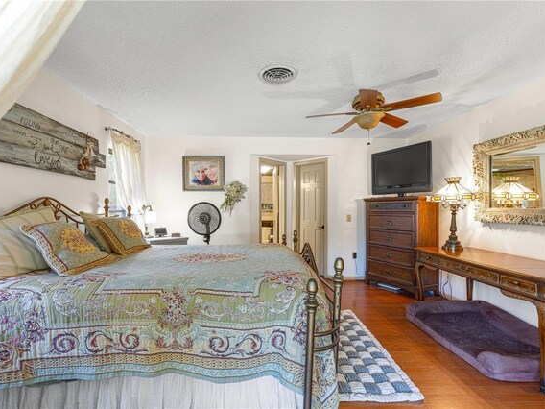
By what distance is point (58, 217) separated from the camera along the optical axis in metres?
2.29

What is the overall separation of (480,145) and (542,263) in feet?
4.65

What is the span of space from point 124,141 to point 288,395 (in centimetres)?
341

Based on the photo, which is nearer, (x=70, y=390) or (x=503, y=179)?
(x=70, y=390)

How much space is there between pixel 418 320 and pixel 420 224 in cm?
133

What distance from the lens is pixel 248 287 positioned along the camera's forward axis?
4.65 feet

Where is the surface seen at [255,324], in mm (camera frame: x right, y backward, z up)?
(-89, -1350, -619)

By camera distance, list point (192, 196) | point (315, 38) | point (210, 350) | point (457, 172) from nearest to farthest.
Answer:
point (210, 350) < point (315, 38) < point (457, 172) < point (192, 196)

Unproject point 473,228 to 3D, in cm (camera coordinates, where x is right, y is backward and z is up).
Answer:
(241, -325, -28)

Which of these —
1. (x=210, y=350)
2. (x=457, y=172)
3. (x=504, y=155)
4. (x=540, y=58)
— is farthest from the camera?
(x=457, y=172)

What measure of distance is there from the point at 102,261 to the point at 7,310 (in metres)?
0.58

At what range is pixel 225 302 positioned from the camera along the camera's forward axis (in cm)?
137

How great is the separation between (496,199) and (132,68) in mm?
3835

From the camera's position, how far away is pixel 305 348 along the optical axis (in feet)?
4.13

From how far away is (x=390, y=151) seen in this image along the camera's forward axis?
4.08m

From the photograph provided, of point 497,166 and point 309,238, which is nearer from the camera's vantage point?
point 497,166

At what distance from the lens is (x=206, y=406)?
4.71 ft

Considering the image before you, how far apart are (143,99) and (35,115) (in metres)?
1.00

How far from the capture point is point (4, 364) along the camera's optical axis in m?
1.24

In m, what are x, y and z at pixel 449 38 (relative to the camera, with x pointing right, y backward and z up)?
(1.24, -1.89, 1.16)

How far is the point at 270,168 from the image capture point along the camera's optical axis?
562cm

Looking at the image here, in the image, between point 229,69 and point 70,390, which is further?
point 229,69

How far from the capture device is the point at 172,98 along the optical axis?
2.80 metres
